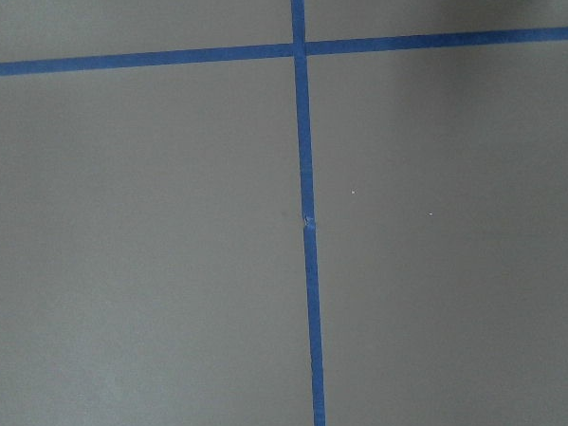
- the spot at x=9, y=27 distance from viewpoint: 13.8 inches
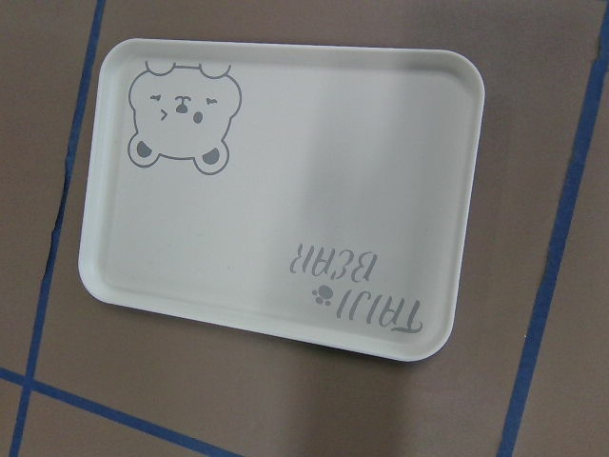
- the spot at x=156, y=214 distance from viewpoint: 14.6 inches
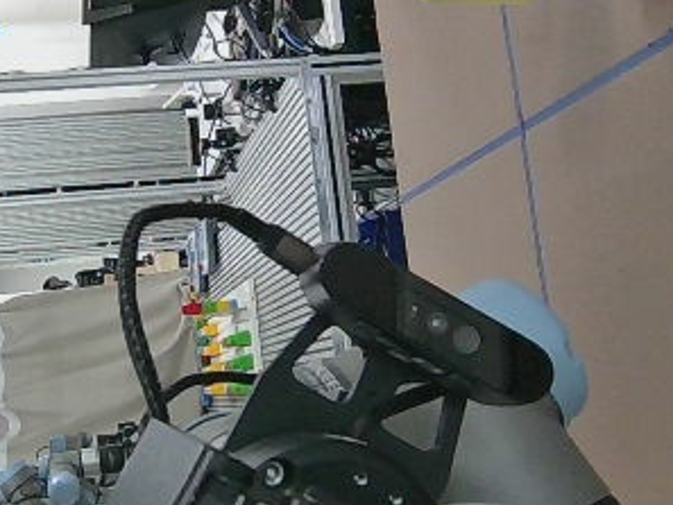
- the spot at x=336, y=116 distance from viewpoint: 81.3 inches
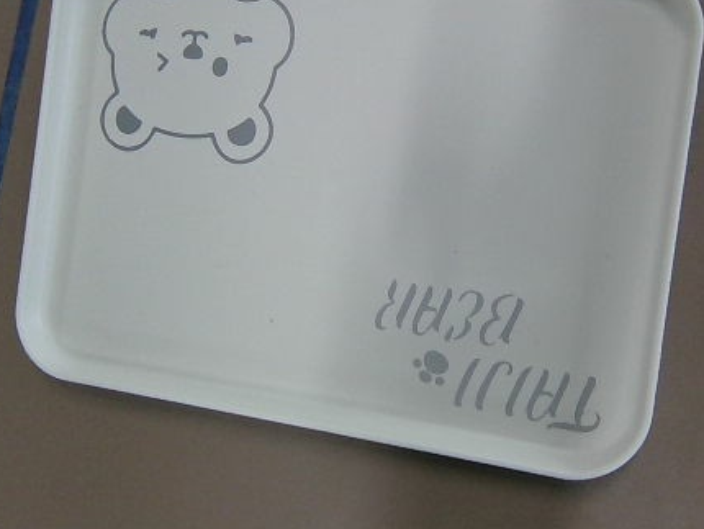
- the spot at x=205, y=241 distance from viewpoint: 14.8 inches
